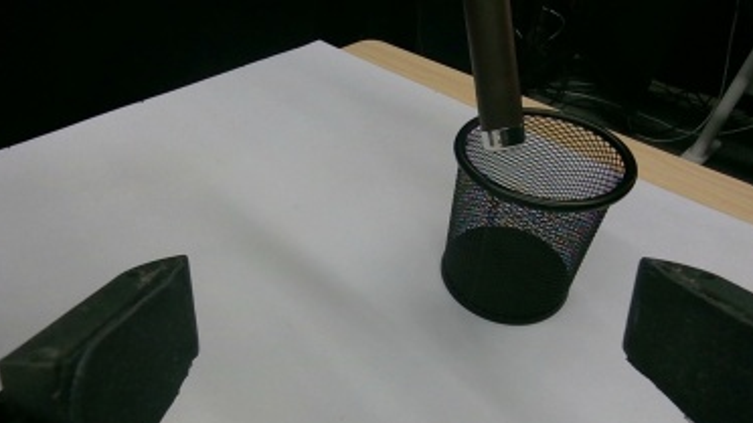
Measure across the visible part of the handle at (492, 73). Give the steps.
Physical span ≈ 1.7 cm
Opposite edges: (474, 76), (516, 70)
Span in pixels = √((516 - 474)² + (76 - 70)²) = 42 px
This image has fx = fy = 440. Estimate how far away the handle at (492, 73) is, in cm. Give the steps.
Depth = focal length · physical span / span in pixels = 440 · 1.7 / 42 = 17.8 cm
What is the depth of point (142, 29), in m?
0.79
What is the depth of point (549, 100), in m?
1.77
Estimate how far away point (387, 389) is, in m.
0.24
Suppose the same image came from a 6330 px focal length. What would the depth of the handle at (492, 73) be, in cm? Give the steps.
Depth = focal length · physical span / span in pixels = 6330 · 1.7 / 42 = 256.2 cm
